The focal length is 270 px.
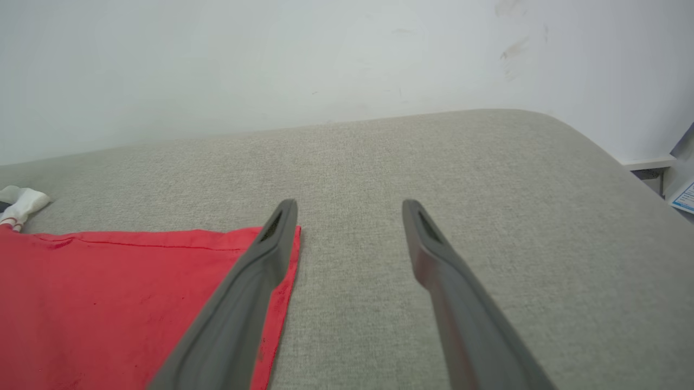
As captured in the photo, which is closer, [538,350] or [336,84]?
[538,350]

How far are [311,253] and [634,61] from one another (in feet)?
2.307

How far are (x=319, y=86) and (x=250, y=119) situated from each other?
0.157 m

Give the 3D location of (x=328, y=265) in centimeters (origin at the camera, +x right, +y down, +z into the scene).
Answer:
(-1.3, 5.2, 18.8)

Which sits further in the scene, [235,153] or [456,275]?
[235,153]

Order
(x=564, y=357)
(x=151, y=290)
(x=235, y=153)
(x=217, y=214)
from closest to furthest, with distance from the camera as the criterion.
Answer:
1. (x=564, y=357)
2. (x=151, y=290)
3. (x=217, y=214)
4. (x=235, y=153)

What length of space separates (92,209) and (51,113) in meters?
0.471

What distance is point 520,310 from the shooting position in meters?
0.158

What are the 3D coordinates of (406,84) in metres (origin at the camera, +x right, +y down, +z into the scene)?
(0.114, -0.203, 0.500)

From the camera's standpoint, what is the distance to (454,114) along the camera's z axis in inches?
14.50

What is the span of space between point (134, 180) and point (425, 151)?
1.073 ft

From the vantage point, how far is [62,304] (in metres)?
0.179

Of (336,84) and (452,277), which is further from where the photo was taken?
(336,84)

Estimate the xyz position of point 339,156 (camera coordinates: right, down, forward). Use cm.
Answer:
(-0.7, -3.9, 29.0)

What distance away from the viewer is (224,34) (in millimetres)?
436

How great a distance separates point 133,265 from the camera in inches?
7.85

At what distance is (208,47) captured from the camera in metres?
0.448

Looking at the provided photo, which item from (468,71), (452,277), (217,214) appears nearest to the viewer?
(452,277)

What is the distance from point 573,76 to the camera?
492mm

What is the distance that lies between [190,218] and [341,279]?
0.493ft

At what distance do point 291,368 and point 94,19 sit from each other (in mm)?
606

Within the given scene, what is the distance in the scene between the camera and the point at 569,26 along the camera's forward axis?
43.7 centimetres

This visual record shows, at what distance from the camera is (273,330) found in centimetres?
15.7
